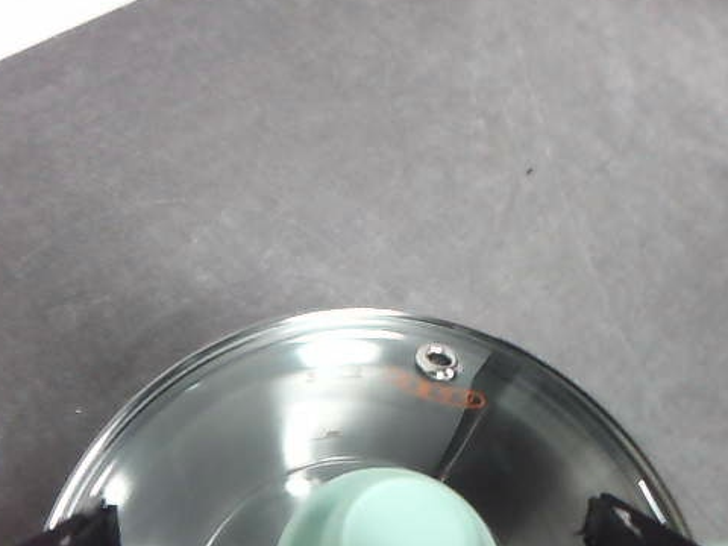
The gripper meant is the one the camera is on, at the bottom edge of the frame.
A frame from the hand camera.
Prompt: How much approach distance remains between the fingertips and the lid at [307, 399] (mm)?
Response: 85 mm

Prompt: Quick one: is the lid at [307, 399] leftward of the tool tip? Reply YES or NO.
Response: YES

